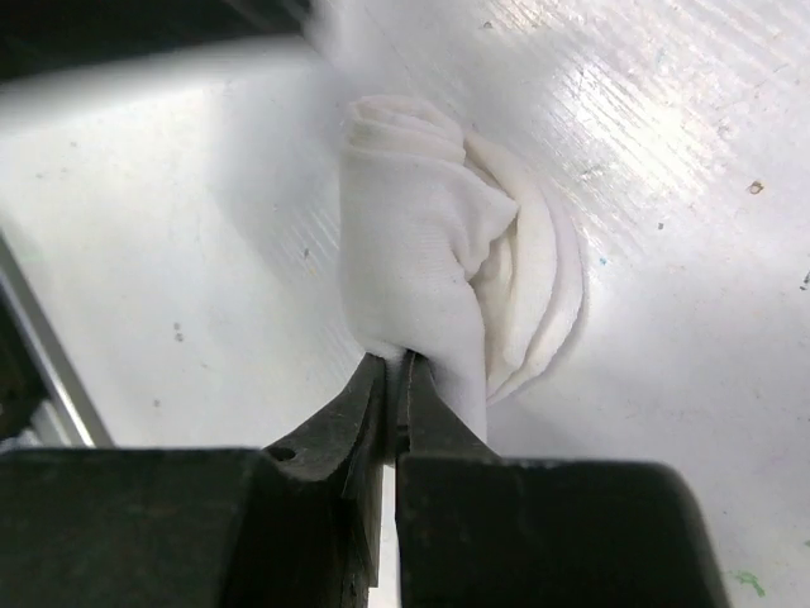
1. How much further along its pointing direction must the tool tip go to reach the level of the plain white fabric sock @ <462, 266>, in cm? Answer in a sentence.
To be level with the plain white fabric sock @ <462, 266>, the gripper must still advance 1.3 cm.
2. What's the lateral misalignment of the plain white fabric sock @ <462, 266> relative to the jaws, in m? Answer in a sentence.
Compared with the fingertips, the plain white fabric sock @ <462, 266> sits off to the side by 0.018 m right.
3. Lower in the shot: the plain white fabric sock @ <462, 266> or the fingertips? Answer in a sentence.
The fingertips are lower in the shot.
